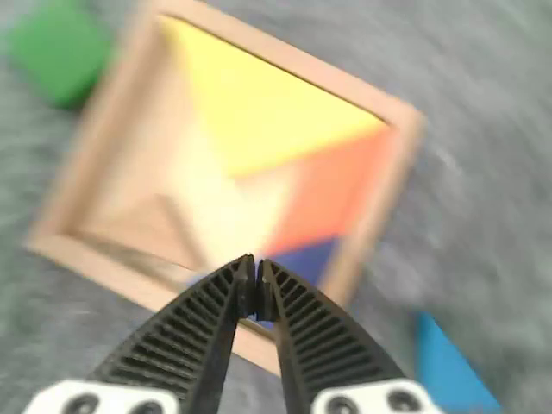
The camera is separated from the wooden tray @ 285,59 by 16.2 cm.
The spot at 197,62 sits 16.0 cm from the camera.
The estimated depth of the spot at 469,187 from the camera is 17.1 cm.
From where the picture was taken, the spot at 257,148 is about 15.9 cm away.
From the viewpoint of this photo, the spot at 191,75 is 16.1 cm away.
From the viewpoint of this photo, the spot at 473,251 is 17.0 cm away.
